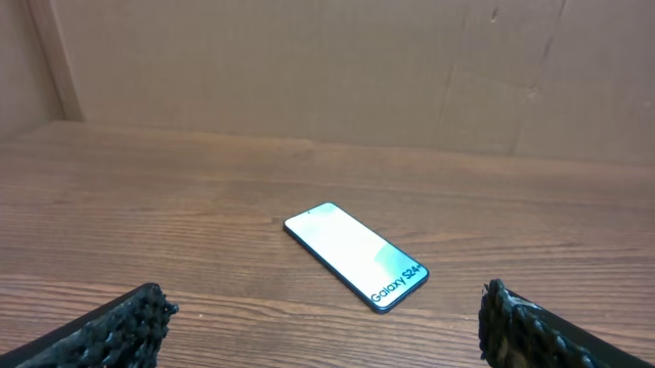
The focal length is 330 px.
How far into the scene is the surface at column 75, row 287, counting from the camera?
about 30.0 centimetres
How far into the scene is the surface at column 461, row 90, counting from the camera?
about 57.2 centimetres
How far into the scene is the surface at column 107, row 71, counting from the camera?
about 58.8 centimetres
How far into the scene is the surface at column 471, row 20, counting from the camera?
about 51.9 centimetres
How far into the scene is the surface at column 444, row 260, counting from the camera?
about 36.1 centimetres
